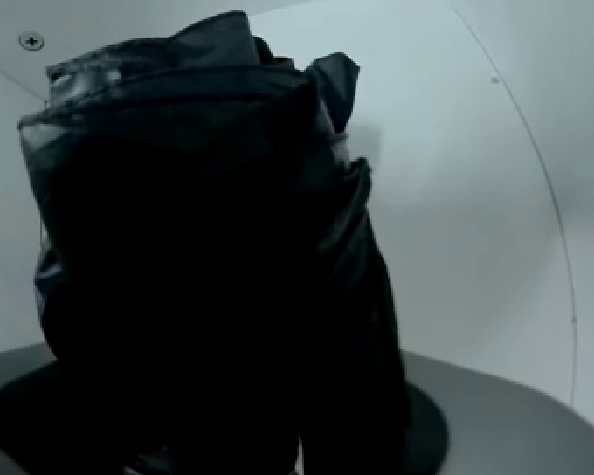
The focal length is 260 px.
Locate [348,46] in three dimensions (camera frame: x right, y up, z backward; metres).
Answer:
(0.034, 0.101, -0.126)

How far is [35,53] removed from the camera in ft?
0.258

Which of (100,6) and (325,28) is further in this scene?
(325,28)

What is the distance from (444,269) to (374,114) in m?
0.080

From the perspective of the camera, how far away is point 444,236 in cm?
12.6

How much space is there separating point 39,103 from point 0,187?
7.3 cm

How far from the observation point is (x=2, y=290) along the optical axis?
8.4 centimetres

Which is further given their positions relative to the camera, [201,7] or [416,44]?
[416,44]

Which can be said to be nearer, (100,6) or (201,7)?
(100,6)

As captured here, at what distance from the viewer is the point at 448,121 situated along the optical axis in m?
0.125

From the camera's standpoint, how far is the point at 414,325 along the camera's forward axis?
0.410 ft

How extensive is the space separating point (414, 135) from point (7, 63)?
9.19 inches

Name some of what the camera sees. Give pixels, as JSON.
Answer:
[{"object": "umbrella", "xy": [186, 269]}]

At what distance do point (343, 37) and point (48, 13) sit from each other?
16.0cm

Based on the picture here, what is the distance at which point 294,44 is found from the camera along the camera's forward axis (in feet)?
0.412

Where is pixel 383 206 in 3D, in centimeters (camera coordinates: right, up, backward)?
(4.0, 1.3, -12.5)

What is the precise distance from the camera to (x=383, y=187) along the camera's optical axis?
12.5 centimetres

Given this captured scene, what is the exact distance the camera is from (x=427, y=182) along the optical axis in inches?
4.95
